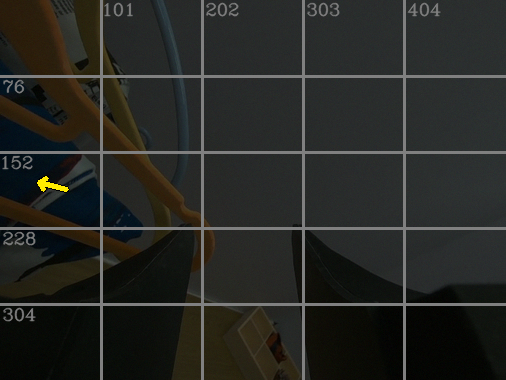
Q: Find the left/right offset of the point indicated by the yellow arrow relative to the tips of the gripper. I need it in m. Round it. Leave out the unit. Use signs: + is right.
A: -0.14
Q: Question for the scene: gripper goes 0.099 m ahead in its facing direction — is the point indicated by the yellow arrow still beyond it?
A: no
